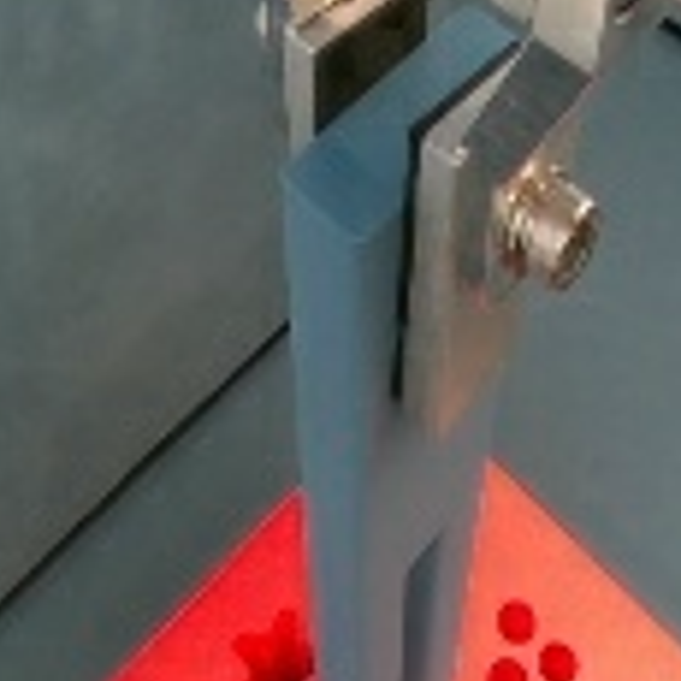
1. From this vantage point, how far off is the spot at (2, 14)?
About 16.6 in
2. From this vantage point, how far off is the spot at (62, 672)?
About 15.9 in
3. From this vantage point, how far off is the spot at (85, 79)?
About 17.3 in
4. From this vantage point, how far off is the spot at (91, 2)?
About 17.4 in
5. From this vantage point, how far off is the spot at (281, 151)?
About 19.4 in
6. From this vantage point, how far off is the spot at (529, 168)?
About 4.6 in
